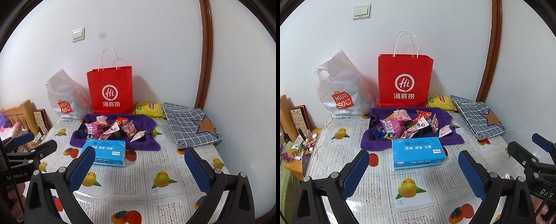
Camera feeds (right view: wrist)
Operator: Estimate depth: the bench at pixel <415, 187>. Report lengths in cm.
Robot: 26.7
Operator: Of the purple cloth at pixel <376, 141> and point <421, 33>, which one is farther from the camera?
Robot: point <421, 33>
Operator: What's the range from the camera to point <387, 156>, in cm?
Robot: 34.3
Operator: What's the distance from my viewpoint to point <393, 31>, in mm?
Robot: 445
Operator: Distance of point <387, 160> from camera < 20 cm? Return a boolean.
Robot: false
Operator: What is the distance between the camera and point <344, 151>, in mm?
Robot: 325
